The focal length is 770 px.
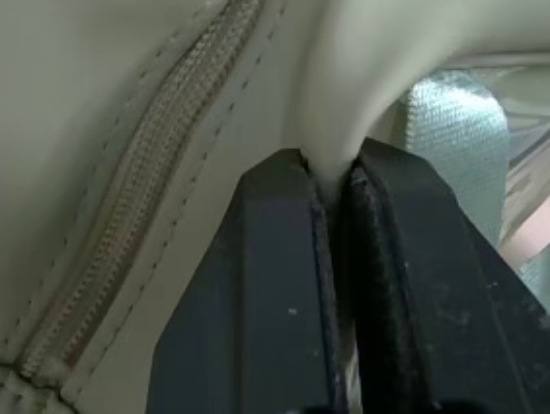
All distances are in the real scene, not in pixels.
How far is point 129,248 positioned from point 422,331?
62 millimetres

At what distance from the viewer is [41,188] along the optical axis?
114mm

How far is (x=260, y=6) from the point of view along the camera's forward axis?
0.105m

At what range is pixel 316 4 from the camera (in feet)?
0.338

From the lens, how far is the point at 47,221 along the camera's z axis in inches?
4.55

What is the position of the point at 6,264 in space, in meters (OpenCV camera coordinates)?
(-0.040, 0.009, 0.117)

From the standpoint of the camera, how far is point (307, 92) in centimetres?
9.9

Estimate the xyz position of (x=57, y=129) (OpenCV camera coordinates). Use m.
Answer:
(-0.032, -0.011, 0.112)

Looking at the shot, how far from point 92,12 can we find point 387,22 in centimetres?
4.1

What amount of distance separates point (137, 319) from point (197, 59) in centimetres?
3.9

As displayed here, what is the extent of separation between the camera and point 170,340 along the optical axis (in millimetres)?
66

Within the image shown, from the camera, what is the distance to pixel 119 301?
0.116 meters

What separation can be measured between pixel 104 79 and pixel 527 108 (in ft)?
0.250

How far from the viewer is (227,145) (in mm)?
110

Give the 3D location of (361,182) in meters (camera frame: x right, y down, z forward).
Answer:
(0.010, -0.003, 0.085)

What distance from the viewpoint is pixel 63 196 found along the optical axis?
0.115 m

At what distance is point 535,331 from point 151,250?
0.063m

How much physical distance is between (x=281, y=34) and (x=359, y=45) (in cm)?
1.3
